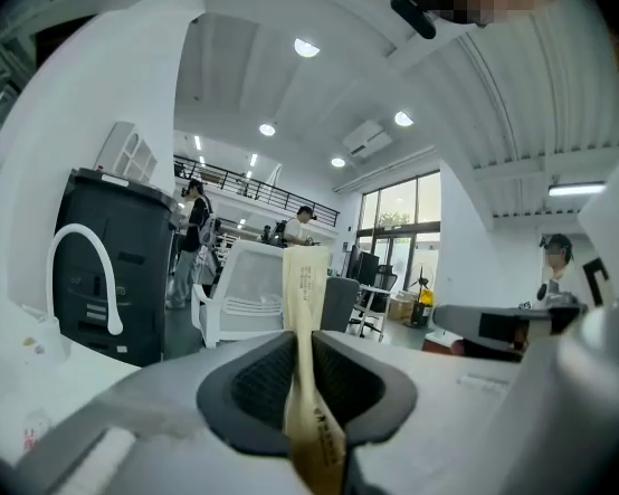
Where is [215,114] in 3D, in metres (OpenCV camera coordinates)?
(-2.958, -4.308, 4.057)

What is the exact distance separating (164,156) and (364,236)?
5905mm

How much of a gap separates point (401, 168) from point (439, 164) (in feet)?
3.536

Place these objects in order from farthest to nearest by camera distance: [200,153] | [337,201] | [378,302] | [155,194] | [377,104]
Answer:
[337,201]
[200,153]
[377,104]
[378,302]
[155,194]

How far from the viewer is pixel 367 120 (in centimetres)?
381.1

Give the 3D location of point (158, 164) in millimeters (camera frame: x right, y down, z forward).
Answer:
(-2447, -1362, 1961)

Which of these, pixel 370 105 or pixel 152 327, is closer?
pixel 152 327

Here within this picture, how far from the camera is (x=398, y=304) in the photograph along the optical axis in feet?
11.716

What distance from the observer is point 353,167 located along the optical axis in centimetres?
568.7

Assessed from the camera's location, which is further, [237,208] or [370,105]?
[237,208]

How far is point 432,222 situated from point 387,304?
3.149 m

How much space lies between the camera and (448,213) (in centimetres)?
339.7

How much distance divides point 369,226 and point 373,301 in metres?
4.111

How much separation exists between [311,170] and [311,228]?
7.481 feet

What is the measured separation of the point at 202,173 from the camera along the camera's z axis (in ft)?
16.090

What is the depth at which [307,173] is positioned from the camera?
611.5 cm

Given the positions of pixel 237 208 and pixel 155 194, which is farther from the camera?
pixel 237 208

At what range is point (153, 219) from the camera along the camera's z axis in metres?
0.555

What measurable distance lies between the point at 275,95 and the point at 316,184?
11.321ft

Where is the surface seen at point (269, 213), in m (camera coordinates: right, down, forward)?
(-1.344, -1.147, 5.559)

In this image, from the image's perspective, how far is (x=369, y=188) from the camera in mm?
5839

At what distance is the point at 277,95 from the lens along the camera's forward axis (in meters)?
3.664

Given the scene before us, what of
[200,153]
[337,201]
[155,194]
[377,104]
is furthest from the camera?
[337,201]
